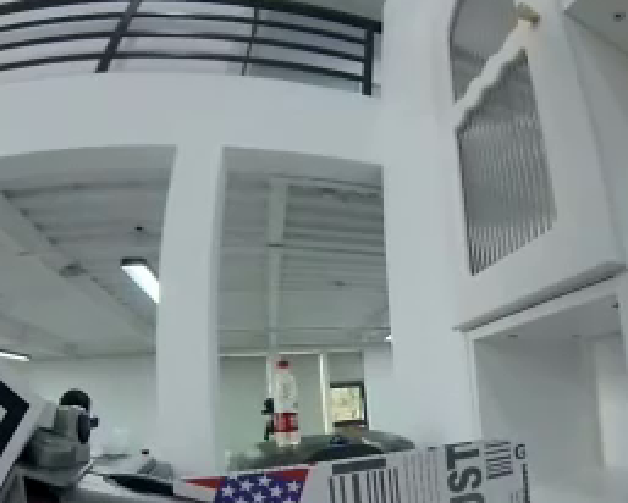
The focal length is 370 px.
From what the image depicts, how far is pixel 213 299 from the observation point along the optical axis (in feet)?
6.000

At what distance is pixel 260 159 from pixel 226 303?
2008mm

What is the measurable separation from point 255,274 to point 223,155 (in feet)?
5.292

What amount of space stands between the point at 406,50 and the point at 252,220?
1.507m

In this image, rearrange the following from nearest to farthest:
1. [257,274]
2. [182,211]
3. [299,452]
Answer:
[299,452] < [182,211] < [257,274]

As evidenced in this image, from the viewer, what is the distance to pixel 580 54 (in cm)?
35.3

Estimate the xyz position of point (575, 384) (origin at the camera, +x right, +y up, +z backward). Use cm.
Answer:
(41.6, -20.4, -47.3)

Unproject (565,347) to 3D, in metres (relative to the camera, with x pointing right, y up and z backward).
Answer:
(0.400, -0.142, -0.495)

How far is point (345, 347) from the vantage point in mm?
4219

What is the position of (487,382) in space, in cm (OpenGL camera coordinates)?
(23.7, -18.1, -46.7)

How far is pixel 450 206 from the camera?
0.569m

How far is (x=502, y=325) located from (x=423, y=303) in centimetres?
87.4

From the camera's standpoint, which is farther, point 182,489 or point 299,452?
point 299,452

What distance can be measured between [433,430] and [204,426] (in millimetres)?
973

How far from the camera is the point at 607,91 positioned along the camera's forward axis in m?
0.340

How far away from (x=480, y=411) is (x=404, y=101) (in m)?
1.625

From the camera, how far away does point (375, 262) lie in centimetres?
323.3

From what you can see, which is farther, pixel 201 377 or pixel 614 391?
pixel 201 377

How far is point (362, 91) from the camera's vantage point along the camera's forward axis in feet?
7.688

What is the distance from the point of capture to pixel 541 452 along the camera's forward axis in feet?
1.400

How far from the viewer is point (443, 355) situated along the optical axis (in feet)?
3.573

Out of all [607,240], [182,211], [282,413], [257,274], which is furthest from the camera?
[257,274]
